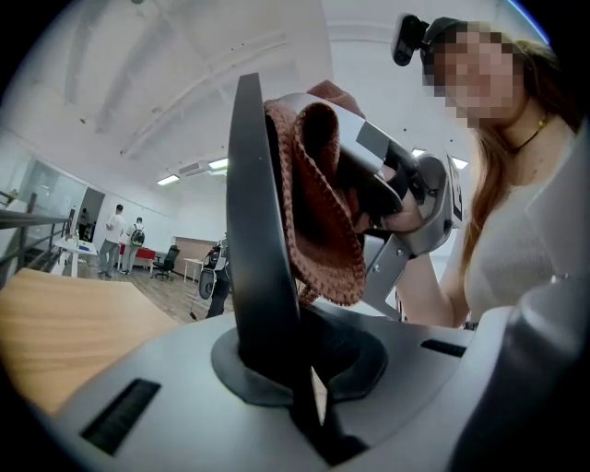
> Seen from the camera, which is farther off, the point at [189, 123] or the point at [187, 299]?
The point at [187, 299].
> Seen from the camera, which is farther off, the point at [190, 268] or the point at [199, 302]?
The point at [190, 268].
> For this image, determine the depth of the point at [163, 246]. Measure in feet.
14.8 feet.
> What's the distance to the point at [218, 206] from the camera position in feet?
15.0 feet.
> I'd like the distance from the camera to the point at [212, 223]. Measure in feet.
14.8 feet.
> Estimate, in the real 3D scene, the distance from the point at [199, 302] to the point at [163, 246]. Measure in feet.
12.3 feet.
